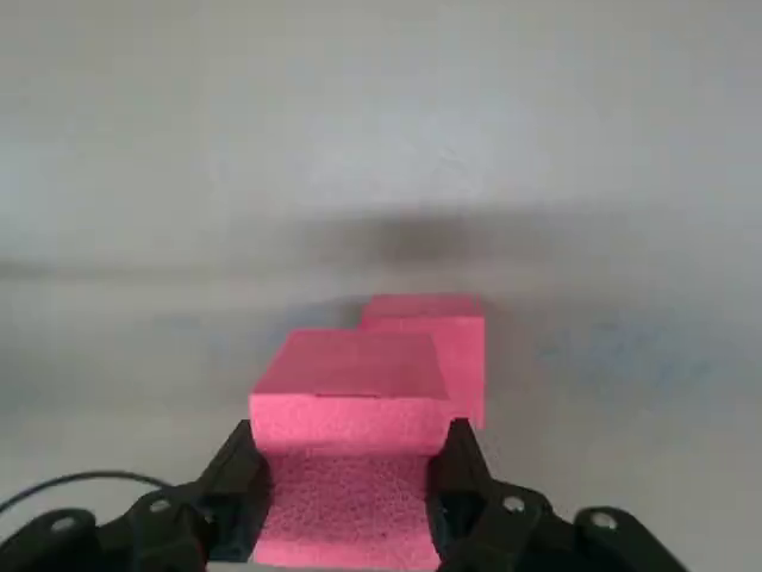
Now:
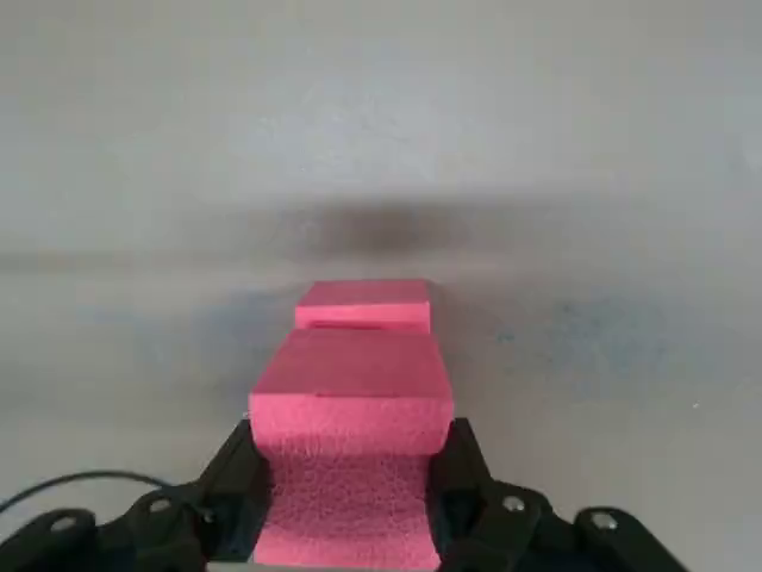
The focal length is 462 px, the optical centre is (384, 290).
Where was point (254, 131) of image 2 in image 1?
[313, 154]
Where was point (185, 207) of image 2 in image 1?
[249, 225]
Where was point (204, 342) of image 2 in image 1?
[264, 349]
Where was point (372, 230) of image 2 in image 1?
[422, 245]
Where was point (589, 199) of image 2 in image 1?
[633, 214]
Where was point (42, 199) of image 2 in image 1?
[123, 218]
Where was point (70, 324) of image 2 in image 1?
[145, 332]
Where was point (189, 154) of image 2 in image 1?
[255, 176]
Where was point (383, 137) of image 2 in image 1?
[434, 158]
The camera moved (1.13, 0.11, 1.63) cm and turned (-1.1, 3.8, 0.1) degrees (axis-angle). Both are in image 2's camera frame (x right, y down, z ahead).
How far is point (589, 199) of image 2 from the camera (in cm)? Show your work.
In image 1: (633, 214)
Lens distortion: small
Corrected for the turn = (633, 214) rotated by (1.1, -3.8, -0.1) degrees = (595, 207)
Disparity in y = 207 − 199 = 8 px, too small to triangulate
Depth ≈ 25.4 cm
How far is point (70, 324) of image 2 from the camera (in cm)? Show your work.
In image 1: (145, 332)
Lens distortion: small
Corrected for the turn = (145, 332) rotated by (1.1, -3.8, -0.1) degrees = (105, 325)
Disparity in x = 105 − 70 = 35 px
Pixels from centre = 105 − 384 = -279 px
Depth = (focal length × move right − pixels from centre × move ahead) ÷ disparity = (462 × 1.13 − (-279) × 1.63) ÷ 35 = (522.06 − (-454.77)) ÷ 35 = 976.83 ÷ 35 = 27.9 cm
